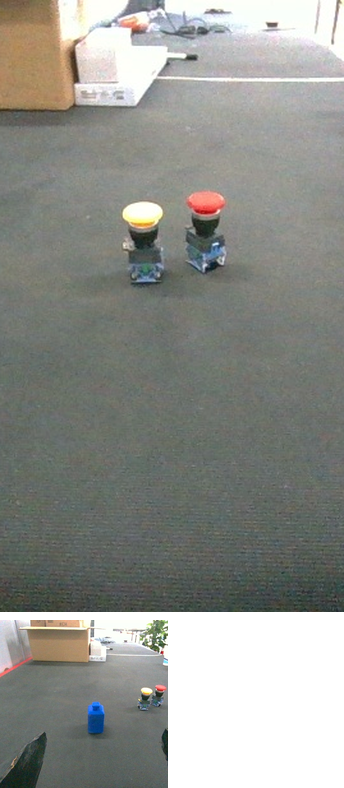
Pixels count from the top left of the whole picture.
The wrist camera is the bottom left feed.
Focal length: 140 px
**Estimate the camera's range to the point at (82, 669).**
~38in

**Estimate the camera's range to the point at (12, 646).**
~41in

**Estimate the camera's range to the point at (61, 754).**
~14in

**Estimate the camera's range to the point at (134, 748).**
~14in

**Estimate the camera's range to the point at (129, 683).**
~30in

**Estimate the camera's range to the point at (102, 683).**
~30in

